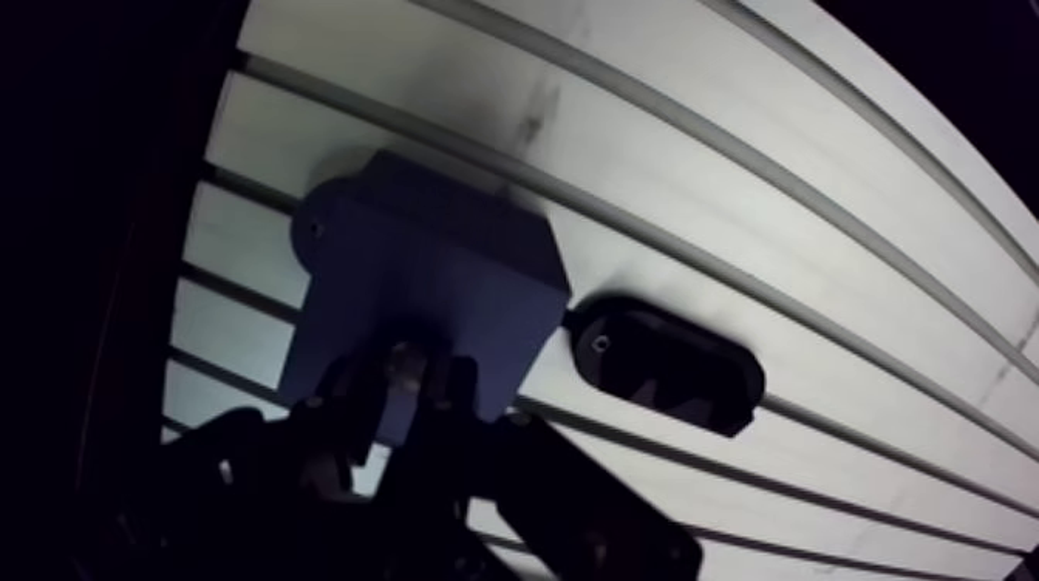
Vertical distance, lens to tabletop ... 228 millimetres
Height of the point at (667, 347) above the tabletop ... 18 millimetres
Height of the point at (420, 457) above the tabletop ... 143 millimetres
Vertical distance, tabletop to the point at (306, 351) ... 74 millimetres
